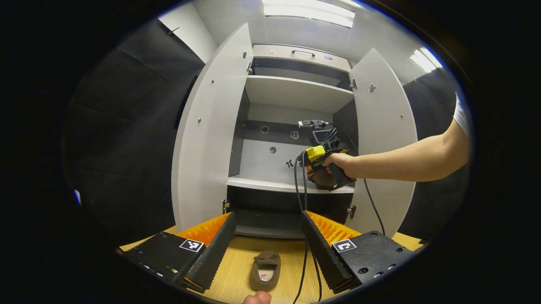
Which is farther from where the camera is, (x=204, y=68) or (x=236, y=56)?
(x=236, y=56)

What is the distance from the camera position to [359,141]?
17.86 inches

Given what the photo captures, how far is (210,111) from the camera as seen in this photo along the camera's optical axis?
10.22 inches

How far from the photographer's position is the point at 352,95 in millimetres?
496

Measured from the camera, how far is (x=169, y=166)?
0.78 metres

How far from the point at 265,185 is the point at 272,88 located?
496 millimetres

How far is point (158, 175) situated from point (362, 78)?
1292mm

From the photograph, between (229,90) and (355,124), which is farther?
(355,124)

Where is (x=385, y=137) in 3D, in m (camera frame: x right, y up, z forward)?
(0.356, 0.057, 0.300)

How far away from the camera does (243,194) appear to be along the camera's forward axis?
66.1cm

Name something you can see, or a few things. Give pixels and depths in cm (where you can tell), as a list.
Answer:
- cabinet (296,90): 57.0 cm
- floor (237,291)

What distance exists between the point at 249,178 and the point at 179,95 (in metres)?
0.90

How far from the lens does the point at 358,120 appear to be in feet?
1.52

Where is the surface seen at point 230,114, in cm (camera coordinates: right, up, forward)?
(-12.4, 14.6, 40.6)

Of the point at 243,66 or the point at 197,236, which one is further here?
the point at 243,66

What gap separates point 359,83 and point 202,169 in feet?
2.25

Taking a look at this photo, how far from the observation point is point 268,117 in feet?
2.45

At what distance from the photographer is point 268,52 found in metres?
0.52
